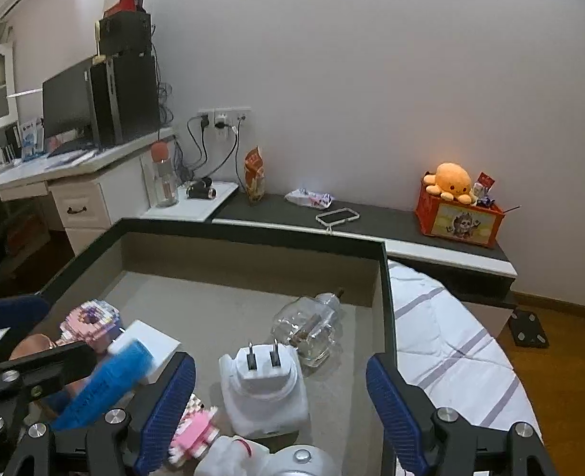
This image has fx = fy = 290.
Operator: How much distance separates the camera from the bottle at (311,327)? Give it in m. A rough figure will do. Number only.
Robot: 0.21
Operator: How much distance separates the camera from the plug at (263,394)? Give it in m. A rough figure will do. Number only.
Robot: 0.13
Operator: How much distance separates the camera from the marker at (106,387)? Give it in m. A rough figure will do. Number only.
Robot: 0.13
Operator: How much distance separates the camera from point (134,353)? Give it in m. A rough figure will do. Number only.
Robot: 0.15
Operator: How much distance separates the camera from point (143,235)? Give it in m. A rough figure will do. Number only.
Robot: 0.29
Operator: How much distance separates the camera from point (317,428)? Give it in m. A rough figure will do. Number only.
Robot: 0.15
